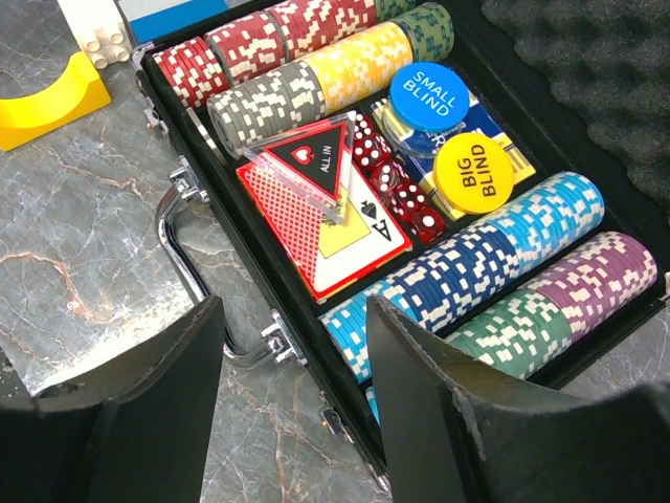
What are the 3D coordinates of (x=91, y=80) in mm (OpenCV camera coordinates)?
(-152, -107, 269)

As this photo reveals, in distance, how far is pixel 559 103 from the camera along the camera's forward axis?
0.293m

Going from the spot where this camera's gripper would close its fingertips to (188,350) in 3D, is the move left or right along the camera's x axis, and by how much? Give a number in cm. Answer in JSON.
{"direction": "left", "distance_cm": 2.0}

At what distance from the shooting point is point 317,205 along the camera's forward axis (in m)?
0.257

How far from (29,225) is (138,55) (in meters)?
0.123

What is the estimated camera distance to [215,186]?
25.4 cm

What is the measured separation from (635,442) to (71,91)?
0.329 m

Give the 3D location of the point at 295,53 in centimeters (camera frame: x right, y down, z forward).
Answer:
(-2.5, -12.5, 28.5)

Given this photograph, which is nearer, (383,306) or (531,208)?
(383,306)

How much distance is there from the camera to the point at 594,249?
10.38 inches

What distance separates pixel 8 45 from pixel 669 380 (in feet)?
1.587

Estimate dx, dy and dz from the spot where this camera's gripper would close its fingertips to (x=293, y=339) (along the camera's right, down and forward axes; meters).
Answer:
(-0.008, 0.027, 0.079)

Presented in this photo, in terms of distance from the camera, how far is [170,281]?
0.261 meters

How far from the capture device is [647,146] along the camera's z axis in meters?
0.266

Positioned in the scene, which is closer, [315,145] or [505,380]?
[505,380]

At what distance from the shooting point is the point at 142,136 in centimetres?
28.8

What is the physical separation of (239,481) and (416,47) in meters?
0.275

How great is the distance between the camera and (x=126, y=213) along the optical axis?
27.0 cm

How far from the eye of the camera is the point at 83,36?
0.892 ft

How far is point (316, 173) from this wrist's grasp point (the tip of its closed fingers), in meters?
0.123

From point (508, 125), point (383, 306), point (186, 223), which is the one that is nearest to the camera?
point (383, 306)

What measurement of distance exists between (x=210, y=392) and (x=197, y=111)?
200 millimetres

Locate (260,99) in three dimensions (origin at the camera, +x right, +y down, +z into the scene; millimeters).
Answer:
(-43, -87, 255)

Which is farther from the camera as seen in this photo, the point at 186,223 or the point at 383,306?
the point at 186,223

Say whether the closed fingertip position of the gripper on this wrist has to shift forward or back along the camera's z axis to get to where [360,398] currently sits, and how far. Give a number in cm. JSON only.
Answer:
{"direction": "forward", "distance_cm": 6.8}

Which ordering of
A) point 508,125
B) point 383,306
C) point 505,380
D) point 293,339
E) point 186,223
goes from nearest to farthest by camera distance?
point 505,380
point 383,306
point 293,339
point 186,223
point 508,125

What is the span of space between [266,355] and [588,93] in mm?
240
